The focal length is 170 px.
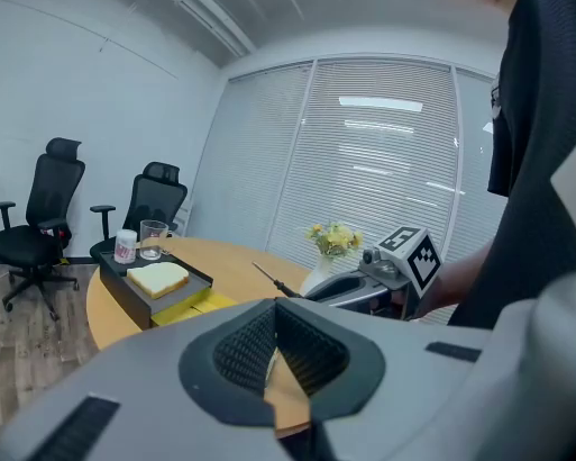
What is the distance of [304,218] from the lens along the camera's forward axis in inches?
44.89

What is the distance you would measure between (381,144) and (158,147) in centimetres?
195.2

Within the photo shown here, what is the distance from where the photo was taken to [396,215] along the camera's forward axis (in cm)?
91.0

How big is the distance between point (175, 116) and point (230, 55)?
3.991 feet

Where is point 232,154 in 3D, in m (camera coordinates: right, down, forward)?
(-0.505, -0.702, 1.415)

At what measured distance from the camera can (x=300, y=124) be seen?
1.13 metres

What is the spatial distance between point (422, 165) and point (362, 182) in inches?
15.16

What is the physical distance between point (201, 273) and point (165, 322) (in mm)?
168

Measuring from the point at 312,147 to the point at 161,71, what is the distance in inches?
69.85

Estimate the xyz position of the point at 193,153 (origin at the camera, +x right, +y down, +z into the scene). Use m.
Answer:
(-1.060, -0.860, 1.611)

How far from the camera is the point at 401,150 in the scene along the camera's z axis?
0.88 metres

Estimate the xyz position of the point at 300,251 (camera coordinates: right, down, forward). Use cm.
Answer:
(8.4, 14.2, 115.7)

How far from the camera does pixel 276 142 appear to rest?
122.4 centimetres

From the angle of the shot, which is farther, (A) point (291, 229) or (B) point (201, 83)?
(B) point (201, 83)

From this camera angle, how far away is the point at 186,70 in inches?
46.82

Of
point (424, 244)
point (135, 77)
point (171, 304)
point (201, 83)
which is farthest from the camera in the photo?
point (201, 83)

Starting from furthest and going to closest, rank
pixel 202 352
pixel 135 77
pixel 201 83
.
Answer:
1. pixel 201 83
2. pixel 135 77
3. pixel 202 352

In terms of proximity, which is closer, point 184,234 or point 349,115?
point 349,115

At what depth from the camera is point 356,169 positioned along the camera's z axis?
3.261 feet

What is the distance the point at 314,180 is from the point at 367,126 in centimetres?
50.9

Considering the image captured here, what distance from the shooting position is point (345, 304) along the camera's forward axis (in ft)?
0.64

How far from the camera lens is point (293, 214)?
1.17 meters

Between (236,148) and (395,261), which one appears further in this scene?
(236,148)
